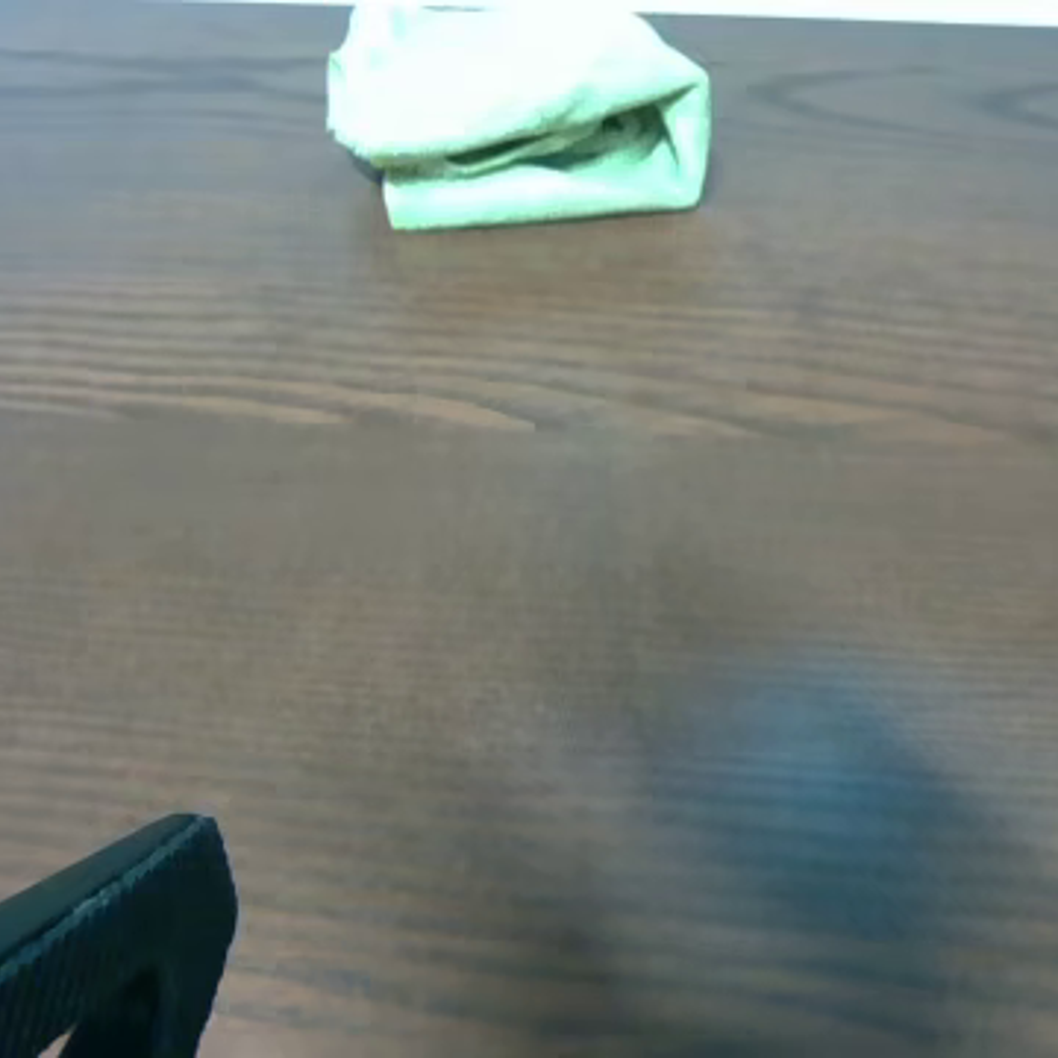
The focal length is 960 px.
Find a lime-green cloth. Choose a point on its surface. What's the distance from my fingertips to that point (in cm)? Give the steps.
Where the fingertips would meet: at (648, 868), depth: about 9.5 cm
Lime-green cloth: at (524, 113), depth: about 36.0 cm
Forward = object depth - fingertip depth = 36.0 - 9.5 = 26.5 cm
Right of the fingertips: about -5.0 cm
Down from the fingertips: about -19.2 cm
Straight-line distance = sqrt(forward^2 + right^2 + down^2) = sqrt(26.5^2 + (-5.0)^2 + (-19.2)^2) = 33.1 cm
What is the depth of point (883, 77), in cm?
49.4
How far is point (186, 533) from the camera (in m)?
0.281
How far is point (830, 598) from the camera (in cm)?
27.1
